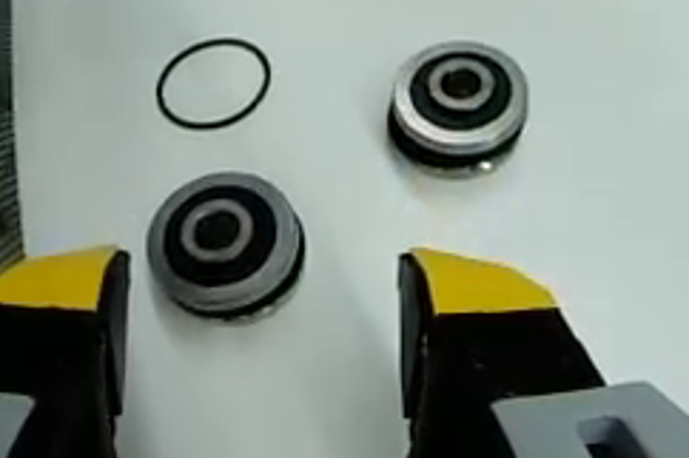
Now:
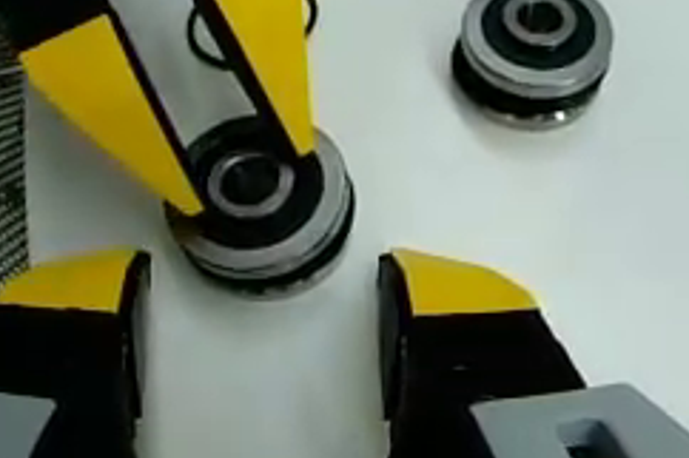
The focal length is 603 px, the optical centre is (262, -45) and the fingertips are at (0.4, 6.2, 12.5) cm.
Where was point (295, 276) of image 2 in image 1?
[259, 304]
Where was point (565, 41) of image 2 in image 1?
[484, 103]
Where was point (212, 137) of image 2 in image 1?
[183, 192]
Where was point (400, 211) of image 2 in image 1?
[344, 252]
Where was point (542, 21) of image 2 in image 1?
[463, 86]
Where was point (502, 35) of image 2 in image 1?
[427, 101]
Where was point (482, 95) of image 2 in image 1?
[413, 152]
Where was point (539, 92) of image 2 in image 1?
[462, 149]
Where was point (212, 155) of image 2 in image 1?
[184, 207]
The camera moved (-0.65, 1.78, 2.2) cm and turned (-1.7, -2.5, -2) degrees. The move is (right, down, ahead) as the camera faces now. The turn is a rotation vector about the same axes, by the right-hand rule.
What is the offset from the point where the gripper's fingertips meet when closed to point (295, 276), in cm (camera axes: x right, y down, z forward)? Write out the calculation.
Same point in image 1: (259, 304)
Lens distortion: too large to triangulate
Estimated depth ≈ 11.6 cm
Right of the camera ≈ 0.7 cm
Down from the camera ≈ 6.9 cm
Offset = (right, down, depth) − fingertips = (0.7, 6.9, 11.6) − (0.4, 6.2, 12.5) = (0.3, 0.7, -0.9) cm
Between the fingers? yes
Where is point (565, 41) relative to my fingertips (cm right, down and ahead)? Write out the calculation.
Same point in image 1: (484, 103)
Lens distortion: too large to triangulate
Estimated depth ≈ 13.6 cm
Right of the camera ≈ 7.5 cm
Down from the camera ≈ 2.1 cm
Offset = (right, down, depth) − fingertips = (7.5, 2.1, 13.6) − (0.4, 6.2, 12.5) = (7.1, -4.1, 1.1) cm
Between the fingers? no
